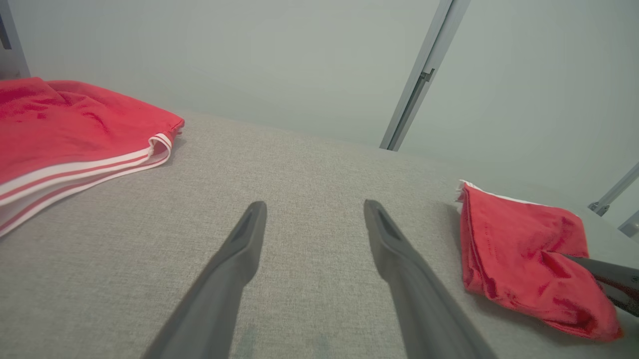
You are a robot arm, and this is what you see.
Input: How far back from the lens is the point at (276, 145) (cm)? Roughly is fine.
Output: 36
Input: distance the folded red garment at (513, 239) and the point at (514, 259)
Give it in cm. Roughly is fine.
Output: 2
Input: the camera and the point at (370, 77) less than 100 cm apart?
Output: Yep.
